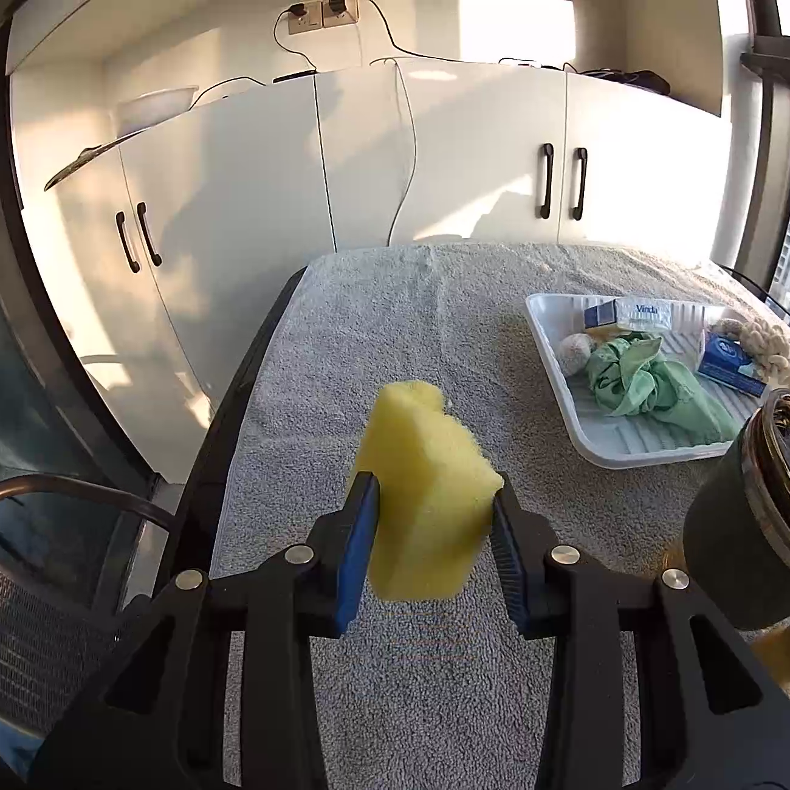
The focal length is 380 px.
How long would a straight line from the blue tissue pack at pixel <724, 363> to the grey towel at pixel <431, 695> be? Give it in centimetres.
roughly 32.7 cm
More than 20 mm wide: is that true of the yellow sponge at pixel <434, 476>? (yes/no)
Yes
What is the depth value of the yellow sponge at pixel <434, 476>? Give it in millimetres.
Somewhere near 100 mm.
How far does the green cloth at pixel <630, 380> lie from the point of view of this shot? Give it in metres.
Roughly 0.210 m.
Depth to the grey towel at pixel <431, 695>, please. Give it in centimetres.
The depth is 12.5 cm.
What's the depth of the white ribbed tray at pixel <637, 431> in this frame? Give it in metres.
0.233 m, roughly.
